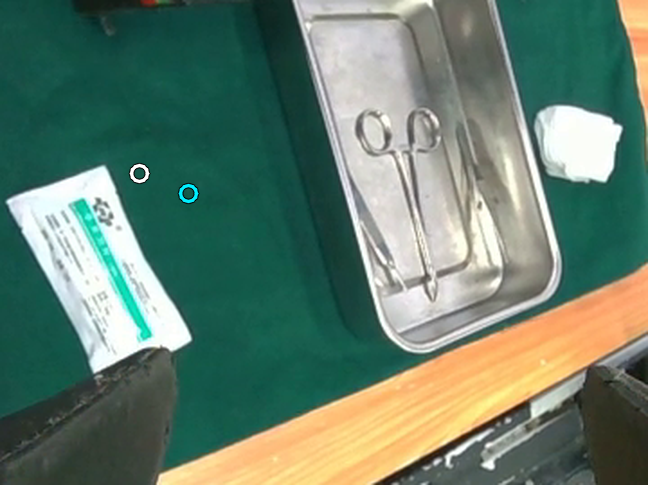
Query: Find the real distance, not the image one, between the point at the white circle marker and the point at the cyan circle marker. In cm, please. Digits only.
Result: 2.6
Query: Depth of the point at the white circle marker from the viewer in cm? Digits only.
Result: 35.2
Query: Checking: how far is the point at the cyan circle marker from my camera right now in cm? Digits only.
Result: 36.4
